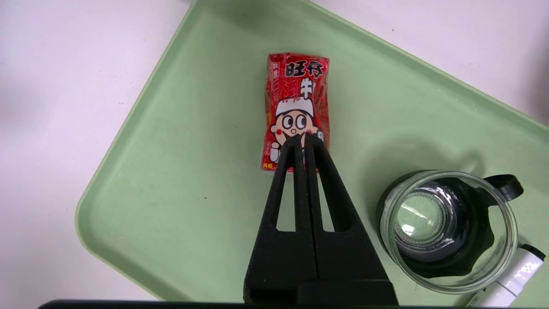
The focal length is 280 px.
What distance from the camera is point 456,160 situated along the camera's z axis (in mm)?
220

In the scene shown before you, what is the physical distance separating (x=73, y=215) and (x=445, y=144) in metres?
0.322

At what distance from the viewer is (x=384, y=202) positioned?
0.645 feet

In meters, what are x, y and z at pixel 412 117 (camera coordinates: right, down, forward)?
(0.110, -0.031, 0.223)

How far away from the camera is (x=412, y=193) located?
22.0 centimetres

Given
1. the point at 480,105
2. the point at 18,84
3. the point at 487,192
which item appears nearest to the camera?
the point at 487,192

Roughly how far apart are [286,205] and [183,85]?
13.4 cm

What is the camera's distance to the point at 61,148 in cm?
24.7

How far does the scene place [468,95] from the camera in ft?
0.716

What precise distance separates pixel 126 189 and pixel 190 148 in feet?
0.220

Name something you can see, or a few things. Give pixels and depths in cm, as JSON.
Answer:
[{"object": "red snack pack", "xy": [297, 109], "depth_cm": 17.7}, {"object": "green tray", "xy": [180, 180], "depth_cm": 23.5}]

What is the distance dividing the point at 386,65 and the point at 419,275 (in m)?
0.160

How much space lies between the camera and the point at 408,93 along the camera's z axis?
0.224m

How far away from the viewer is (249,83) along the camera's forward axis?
234 mm

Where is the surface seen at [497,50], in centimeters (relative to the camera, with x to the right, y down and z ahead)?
(17.9, -8.6, 22.3)

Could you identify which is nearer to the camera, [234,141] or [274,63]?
[274,63]

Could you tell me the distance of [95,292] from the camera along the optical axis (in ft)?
0.789
